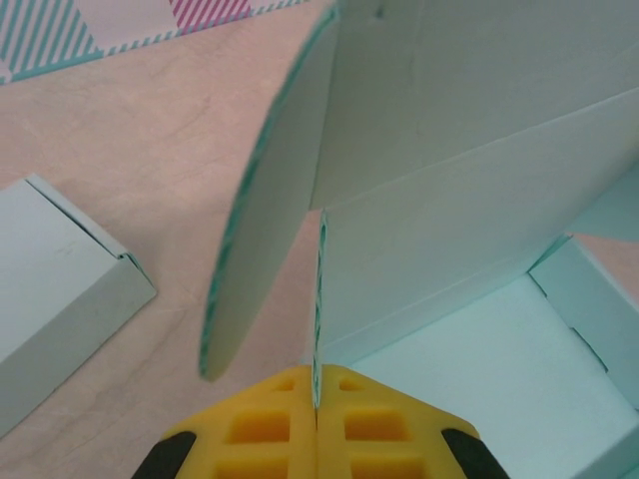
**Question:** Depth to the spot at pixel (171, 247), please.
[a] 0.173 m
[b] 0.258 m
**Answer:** b

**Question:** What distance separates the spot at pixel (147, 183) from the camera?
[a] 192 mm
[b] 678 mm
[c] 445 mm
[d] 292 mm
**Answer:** d

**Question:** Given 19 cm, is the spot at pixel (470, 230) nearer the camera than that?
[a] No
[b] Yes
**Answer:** b

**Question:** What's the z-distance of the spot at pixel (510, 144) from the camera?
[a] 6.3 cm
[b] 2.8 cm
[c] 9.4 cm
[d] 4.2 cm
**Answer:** c

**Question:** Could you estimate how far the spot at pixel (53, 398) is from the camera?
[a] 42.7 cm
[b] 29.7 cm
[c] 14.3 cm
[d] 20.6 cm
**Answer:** d

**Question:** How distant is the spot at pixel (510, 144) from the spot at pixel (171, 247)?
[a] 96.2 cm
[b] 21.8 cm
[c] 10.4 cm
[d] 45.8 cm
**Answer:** b

